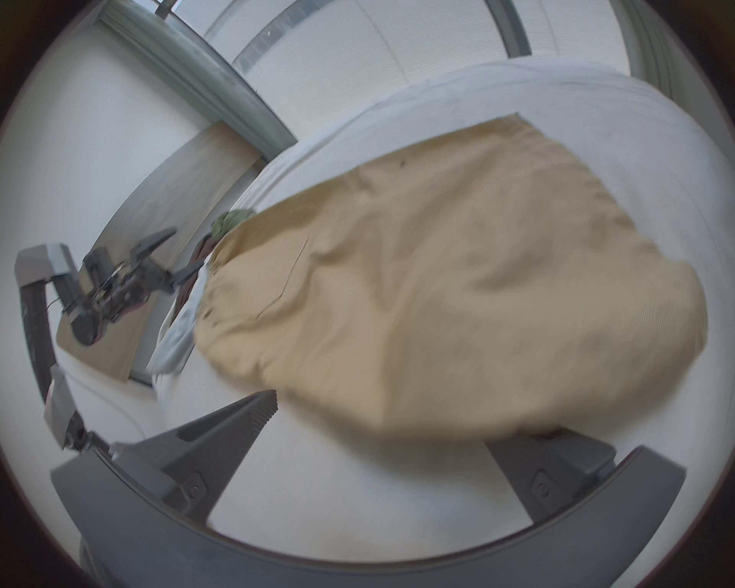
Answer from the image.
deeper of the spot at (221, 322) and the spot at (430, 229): The spot at (221, 322)
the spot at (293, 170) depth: 53 cm
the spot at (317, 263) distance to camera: 17 cm
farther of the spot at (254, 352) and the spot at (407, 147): The spot at (407, 147)
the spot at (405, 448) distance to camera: 9 cm
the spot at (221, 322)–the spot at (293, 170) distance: 54 cm
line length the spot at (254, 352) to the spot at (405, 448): 13 cm
